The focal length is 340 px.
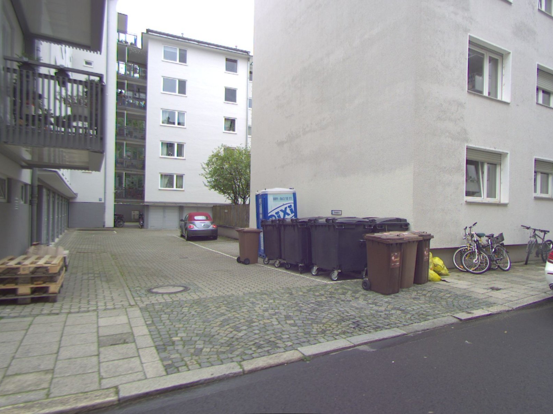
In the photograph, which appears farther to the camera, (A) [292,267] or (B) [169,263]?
(B) [169,263]

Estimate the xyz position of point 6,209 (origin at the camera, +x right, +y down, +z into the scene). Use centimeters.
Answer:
(-517, 4, 669)

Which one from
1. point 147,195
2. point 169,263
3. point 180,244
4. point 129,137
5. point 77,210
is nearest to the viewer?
point 169,263

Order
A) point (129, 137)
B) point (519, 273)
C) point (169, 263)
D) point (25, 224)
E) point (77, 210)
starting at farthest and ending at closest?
1. point (129, 137)
2. point (77, 210)
3. point (169, 263)
4. point (25, 224)
5. point (519, 273)

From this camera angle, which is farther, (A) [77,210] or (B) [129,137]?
(B) [129,137]

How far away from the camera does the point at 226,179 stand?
70.2 feet

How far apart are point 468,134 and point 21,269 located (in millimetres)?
10032

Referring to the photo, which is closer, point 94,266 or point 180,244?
point 94,266

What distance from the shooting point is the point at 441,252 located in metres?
8.62

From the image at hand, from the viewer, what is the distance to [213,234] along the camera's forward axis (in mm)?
19480

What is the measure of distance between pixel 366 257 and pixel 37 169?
28.4 feet

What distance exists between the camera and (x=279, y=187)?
14.0m

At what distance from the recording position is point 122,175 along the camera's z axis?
107ft

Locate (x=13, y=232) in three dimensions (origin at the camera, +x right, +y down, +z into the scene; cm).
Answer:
(-557, 53, 740)

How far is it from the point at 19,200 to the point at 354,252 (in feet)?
26.3

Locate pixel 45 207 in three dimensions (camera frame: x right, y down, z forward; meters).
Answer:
(-9.06, 0.02, 13.64)

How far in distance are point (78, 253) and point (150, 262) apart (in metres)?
2.62

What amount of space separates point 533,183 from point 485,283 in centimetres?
628

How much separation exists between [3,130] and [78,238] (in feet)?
45.9

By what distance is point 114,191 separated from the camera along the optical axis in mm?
35000

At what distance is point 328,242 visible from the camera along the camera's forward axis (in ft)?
23.8

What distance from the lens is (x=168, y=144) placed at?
35092 mm

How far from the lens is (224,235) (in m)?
19.9
